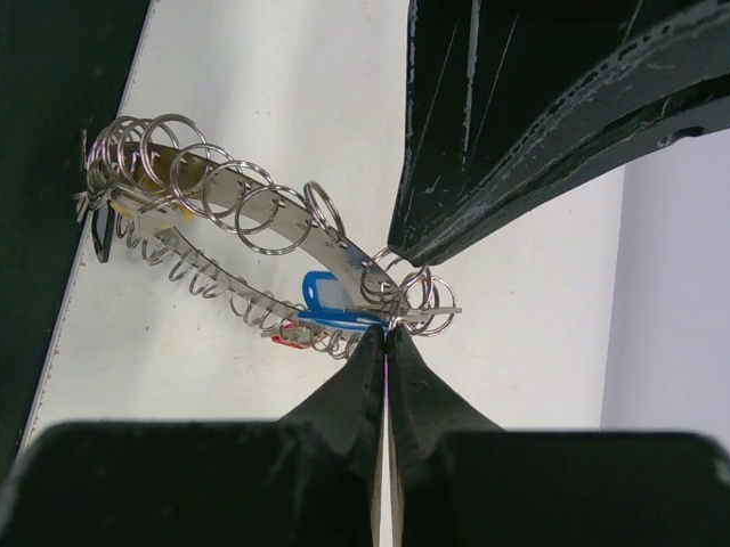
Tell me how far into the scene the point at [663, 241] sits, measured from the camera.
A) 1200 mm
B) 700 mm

B) 700 mm

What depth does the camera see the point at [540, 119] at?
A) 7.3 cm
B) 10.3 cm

B) 10.3 cm

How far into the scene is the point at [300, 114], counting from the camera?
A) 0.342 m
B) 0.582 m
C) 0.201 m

A) 0.342 m

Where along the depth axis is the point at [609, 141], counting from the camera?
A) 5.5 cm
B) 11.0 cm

B) 11.0 cm

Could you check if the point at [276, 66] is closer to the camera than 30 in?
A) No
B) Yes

B) Yes

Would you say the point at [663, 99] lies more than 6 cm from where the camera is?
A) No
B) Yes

B) Yes

